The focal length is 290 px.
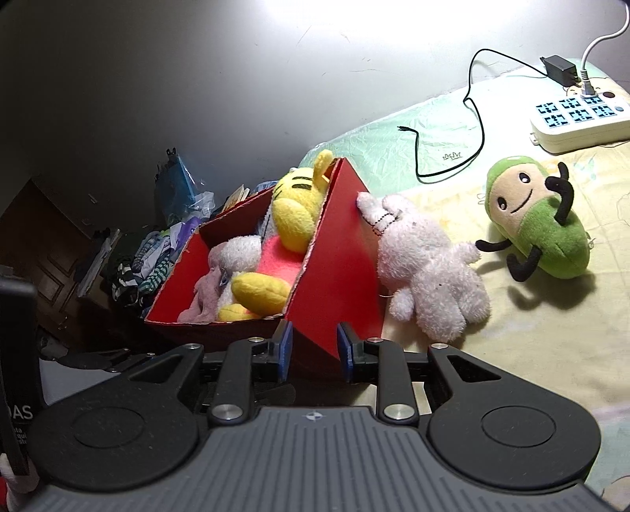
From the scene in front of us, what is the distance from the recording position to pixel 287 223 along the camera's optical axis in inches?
8.79

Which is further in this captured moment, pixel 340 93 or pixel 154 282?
pixel 154 282

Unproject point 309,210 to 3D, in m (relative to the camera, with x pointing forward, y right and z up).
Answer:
(0.244, -0.006, 0.037)

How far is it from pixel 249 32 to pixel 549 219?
710 millimetres

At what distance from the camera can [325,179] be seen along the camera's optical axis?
0.268 meters

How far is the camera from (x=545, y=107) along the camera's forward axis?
10.83 inches

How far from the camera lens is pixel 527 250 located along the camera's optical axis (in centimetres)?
19.9

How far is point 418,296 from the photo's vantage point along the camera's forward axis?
0.238 meters

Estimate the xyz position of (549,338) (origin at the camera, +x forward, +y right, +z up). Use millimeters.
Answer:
(174, 188, -67)

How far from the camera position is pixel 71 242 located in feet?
6.269

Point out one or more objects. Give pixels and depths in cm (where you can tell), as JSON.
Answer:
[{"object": "green smiling plush", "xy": [551, 240], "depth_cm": 17.3}, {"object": "white power strip", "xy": [579, 118]}, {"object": "pale pink fluffy rabbit", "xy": [429, 272], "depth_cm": 23.5}, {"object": "bed", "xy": [532, 335], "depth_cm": 18.6}]

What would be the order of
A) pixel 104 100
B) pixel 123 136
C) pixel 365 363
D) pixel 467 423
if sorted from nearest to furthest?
pixel 467 423, pixel 365 363, pixel 104 100, pixel 123 136

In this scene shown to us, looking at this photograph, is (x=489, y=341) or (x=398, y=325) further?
(x=398, y=325)

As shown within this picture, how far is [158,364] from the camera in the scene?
7.6 centimetres

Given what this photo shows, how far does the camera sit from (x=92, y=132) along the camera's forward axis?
95.3cm

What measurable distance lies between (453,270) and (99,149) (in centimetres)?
147.3

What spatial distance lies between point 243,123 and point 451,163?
2.012 ft

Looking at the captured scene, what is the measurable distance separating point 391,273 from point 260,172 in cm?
75.0
